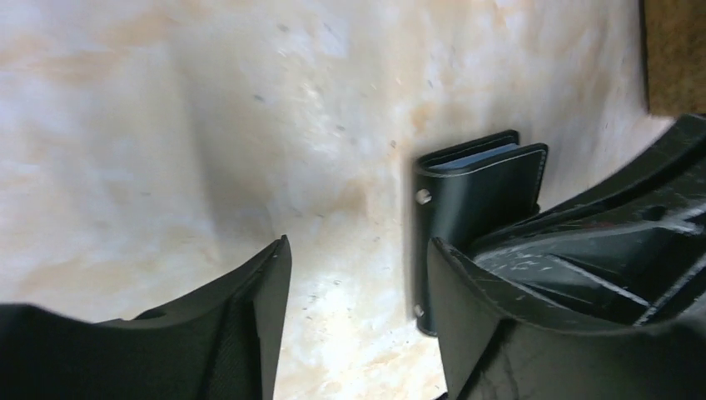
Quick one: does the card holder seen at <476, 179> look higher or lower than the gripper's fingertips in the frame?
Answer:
The card holder seen at <476, 179> is higher in the frame.
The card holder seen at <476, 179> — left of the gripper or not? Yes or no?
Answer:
no
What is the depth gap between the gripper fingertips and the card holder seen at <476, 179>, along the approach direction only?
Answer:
Looks like 38 mm.
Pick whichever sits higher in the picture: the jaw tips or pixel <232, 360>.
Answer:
In the picture, the jaw tips appear higher than pixel <232, 360>.
